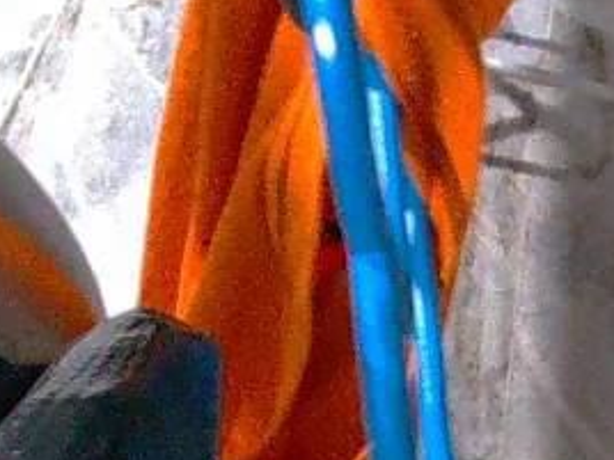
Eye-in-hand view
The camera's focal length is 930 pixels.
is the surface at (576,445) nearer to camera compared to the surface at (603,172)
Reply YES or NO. YES
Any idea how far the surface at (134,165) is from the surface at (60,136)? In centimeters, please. 9.1 centimetres
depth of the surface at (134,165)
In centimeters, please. 111.2 centimetres
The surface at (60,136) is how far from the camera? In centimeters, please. 113.2 centimetres
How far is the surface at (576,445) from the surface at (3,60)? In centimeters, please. 80.1 centimetres
